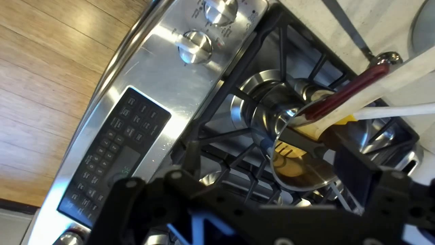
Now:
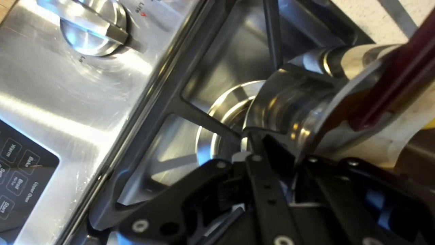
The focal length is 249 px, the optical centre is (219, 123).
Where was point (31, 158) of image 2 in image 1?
[154, 113]
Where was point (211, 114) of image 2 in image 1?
[241, 89]
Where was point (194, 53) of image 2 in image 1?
[243, 64]
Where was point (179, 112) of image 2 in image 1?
[233, 93]
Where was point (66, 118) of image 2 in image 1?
[174, 94]
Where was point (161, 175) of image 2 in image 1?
[209, 123]
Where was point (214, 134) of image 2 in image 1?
[242, 100]
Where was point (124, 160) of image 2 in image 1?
[203, 116]
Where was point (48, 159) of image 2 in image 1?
[164, 114]
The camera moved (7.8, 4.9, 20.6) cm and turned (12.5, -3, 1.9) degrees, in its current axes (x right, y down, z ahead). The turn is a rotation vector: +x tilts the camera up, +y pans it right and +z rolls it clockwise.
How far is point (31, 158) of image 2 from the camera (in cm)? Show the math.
In image 1: (154, 113)
Lens distortion: small
Without the rotation = (154, 113) rotated by (-12.5, 3, -1.9) degrees = (167, 170)
Disparity in x = 167 − 31 = 136 px
Pixels from centre = 167 − 219 = -52 px
Depth = (focal length × move right − pixels from centre × move ahead) / disparity = (249 × 7.8 − (-52) × 20.6) / 136 = (1942.2 − (-1071.2)) / 136 = 3013.4 / 136 = 22.2 cm
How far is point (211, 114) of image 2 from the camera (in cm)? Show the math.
In image 1: (241, 89)
Lens distortion: small
Without the rotation = (241, 89) rotated by (-12.5, 3, -1.9) degrees = (254, 143)
Disparity in x = 254 − 211 = 43 px
Pixels from centre = 254 − 219 = 35 px
Depth = (focal length × move right − pixels from centre × move ahead) / disparity = (249 × 7.8 − 35 × 20.6) / 43 = (1942.2 − 721) / 43 = 1221.2 / 43 = 28.4 cm
